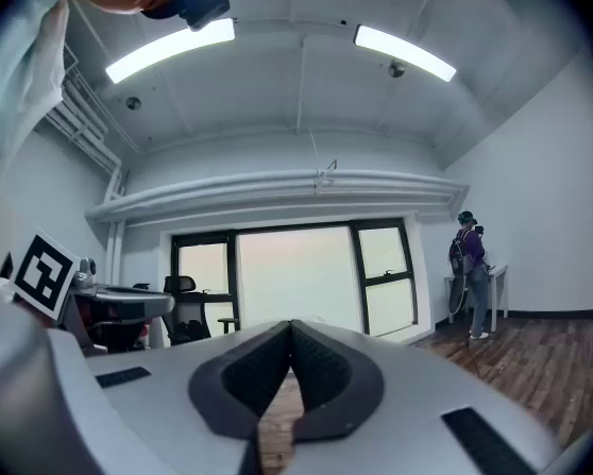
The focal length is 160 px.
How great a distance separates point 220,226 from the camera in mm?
1898

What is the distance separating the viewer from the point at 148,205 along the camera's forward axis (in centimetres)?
140.9

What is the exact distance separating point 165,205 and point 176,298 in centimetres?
106.7

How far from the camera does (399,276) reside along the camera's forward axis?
85.62 inches

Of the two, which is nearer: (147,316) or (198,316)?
(147,316)

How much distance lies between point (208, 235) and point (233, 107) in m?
1.808

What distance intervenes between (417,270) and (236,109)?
3.478 metres

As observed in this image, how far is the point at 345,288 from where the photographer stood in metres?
2.116

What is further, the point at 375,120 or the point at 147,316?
the point at 375,120

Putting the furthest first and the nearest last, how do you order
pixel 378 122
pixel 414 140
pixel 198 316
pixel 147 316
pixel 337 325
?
pixel 414 140
pixel 378 122
pixel 337 325
pixel 198 316
pixel 147 316

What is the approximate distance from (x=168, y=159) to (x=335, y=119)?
102.78 inches

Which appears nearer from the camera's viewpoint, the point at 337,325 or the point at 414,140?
the point at 337,325

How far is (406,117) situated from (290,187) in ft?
8.001

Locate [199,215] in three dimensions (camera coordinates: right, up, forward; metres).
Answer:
(-1.215, 0.286, 1.804)

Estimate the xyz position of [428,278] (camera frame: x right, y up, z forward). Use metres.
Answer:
(1.902, -0.580, 1.897)

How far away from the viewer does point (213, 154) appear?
6.350 feet

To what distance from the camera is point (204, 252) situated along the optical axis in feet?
6.698

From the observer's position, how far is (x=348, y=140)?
85.74 inches

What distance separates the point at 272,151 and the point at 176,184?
1.274m

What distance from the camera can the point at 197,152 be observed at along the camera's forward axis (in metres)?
1.925

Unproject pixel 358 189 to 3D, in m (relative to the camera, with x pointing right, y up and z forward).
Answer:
(0.735, 0.566, 1.798)

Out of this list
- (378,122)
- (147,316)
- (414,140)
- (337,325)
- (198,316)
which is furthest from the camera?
(414,140)

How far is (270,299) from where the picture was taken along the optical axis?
6.559 feet
